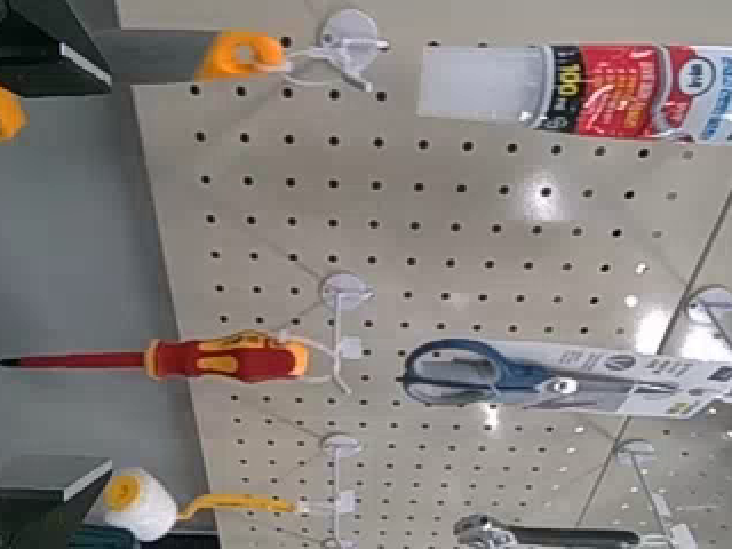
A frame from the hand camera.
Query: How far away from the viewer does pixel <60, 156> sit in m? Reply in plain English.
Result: From where the picture was taken, pixel <60, 156> is about 0.351 meters away.
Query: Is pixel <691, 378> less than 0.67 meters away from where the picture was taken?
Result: yes
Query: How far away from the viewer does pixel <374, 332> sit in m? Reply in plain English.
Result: The depth of pixel <374, 332> is 0.401 meters.
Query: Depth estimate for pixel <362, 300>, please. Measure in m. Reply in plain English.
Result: Seen from the camera, pixel <362, 300> lies at a depth of 0.383 meters.
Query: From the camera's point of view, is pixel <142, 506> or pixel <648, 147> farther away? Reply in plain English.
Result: Of pixel <648, 147> and pixel <142, 506>, the one with the larger depth is pixel <142, 506>.
